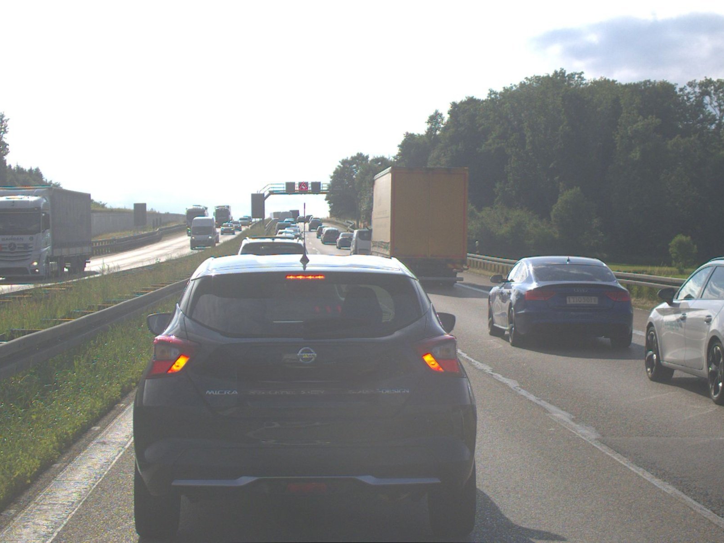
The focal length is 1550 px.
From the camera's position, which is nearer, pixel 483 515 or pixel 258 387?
pixel 258 387

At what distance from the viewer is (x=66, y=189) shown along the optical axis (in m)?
69.0

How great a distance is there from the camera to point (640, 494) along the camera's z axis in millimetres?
9570

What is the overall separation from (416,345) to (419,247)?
143 feet

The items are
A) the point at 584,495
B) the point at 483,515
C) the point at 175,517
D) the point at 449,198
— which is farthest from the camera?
the point at 449,198

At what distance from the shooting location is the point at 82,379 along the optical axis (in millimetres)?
14180

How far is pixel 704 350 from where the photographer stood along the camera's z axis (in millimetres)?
15993

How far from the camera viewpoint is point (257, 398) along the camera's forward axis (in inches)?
284

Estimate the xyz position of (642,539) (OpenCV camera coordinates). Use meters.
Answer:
(1.46, 1.39, 8.11)

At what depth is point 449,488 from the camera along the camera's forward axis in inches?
294

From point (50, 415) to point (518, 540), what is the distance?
527 centimetres

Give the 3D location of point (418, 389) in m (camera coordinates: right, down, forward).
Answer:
(0.28, 0.58, 7.68)

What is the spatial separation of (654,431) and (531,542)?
5.14 m

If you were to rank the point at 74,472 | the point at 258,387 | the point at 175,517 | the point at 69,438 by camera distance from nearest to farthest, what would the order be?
the point at 258,387 < the point at 175,517 < the point at 74,472 < the point at 69,438

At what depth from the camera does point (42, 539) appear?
7.99m

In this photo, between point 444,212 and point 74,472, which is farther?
point 444,212

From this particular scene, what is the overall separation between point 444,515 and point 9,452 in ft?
10.2

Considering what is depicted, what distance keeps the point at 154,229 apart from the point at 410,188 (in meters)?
43.6

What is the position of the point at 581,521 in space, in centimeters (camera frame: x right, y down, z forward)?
(121, 137, 857)

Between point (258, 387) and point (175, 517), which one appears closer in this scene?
point (258, 387)

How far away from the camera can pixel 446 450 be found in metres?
7.40

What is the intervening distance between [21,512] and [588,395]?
8433mm

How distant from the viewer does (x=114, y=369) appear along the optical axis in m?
15.1
